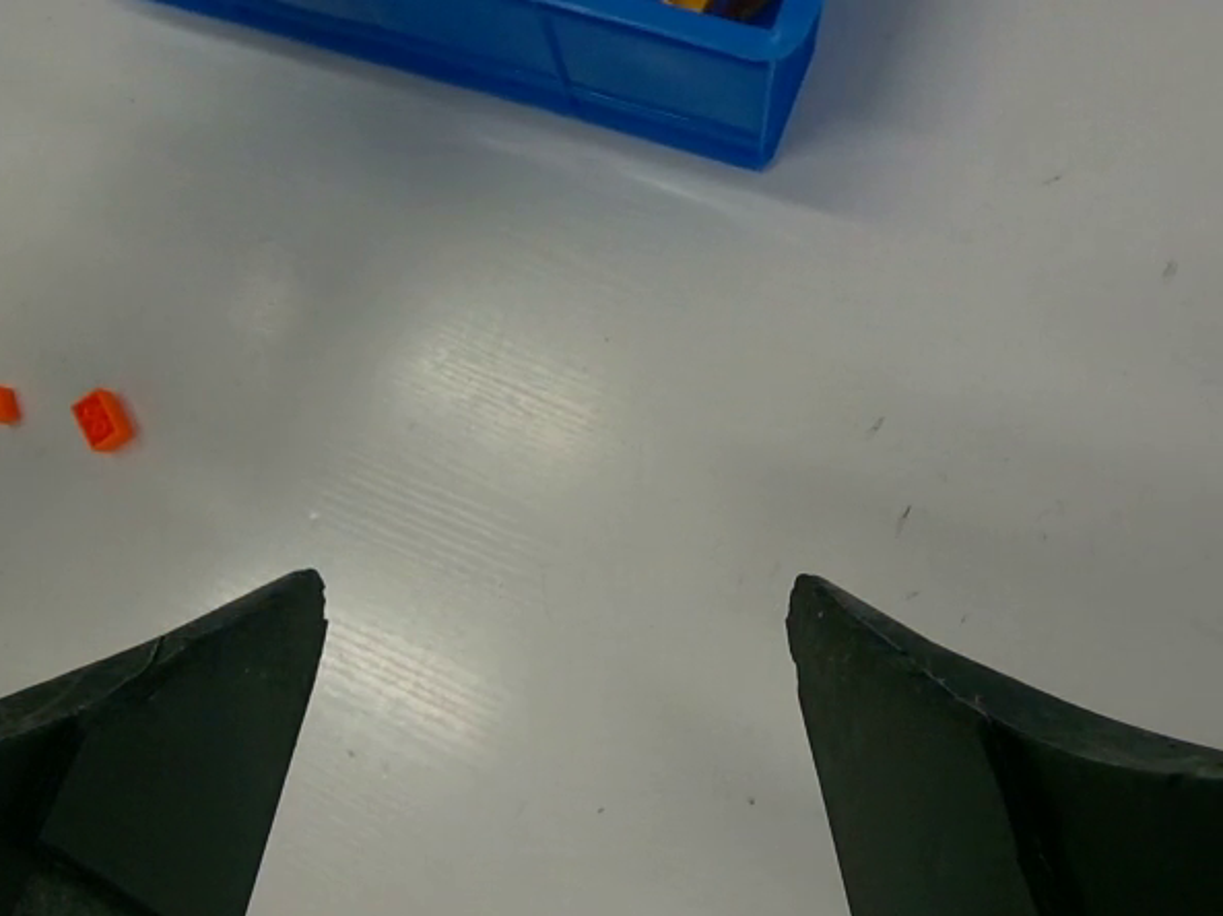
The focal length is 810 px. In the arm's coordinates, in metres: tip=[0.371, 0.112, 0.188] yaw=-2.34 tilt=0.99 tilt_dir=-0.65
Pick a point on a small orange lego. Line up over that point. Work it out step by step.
Small orange lego: at (104, 421)
Going straight down, the gripper lands at: (651, 583)
Error right in the picture: about -0.242 m
Error up in the picture: about 0.070 m
Picture right, in the arm's axes = (cos(yaw), sin(yaw)) = (cos(-2.34), sin(-2.34)) = (-0.696, -0.718)
Picture up, in the arm's axes = (-sin(yaw), cos(yaw)) = (0.718, -0.696)
Move = error right * picture right + error up * picture up = -0.242 * (-0.696, -0.718) + 0.070 * (0.718, -0.696) = (0.219, 0.125) m
New position = tip + move = (0.371, 0.112) + (0.219, 0.125) = (0.590, 0.237) m
Length of the move = sqrt(0.219^2 + 0.125^2) = 0.252 m
Lined up already (within 0.02 m)? 0.252 >= 0.02, so no
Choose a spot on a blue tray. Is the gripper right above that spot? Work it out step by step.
Blue tray: at (700, 83)
Going straight down, the gripper lands at: (651, 583)
Error right in the picture: about 0.023 m
Error up in the picture: about 0.176 m
Picture right, in the arm's axes = (cos(yaw), sin(yaw)) = (cos(-2.34), sin(-2.34)) = (-0.696, -0.718)
Picture up, in the arm's axes = (-sin(yaw), cos(yaw)) = (0.718, -0.696)
Move = error right * picture right + error up * picture up = 0.023 * (-0.696, -0.718) + 0.176 * (0.718, -0.696) = (0.110, -0.139) m
New position = tip + move = (0.371, 0.112) + (0.110, -0.139) = (0.481, -0.027) m
Length of the move = sqrt(0.110^2 + (-0.139)^2) = 0.177 m
Lined up (within 0.02 m)? 0.177 >= 0.02, so no
